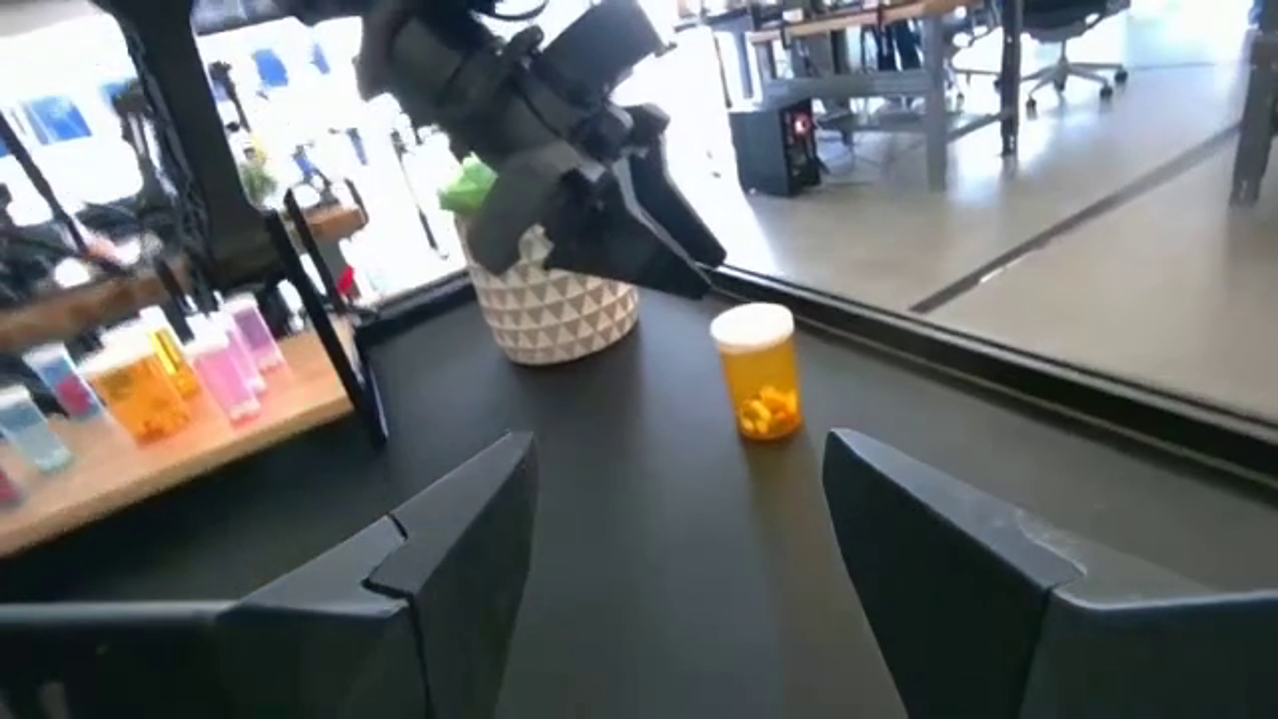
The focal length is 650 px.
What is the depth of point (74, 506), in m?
0.410
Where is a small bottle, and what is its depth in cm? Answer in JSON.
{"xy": [42, 458], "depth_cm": 46.1}
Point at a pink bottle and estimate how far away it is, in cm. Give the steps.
Location: (206, 350)
Opposite edges: (200, 333), (244, 421)
Size in the image = √((244 - 200)² + (421 - 333)²) = 98 px
Actual size ≈ 6.8 cm
Distance from the camera = focal length · actual size / size in the image = 650 · 6.8 / 98 = 45.1 cm
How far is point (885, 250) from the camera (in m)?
2.472
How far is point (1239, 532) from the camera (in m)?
0.247
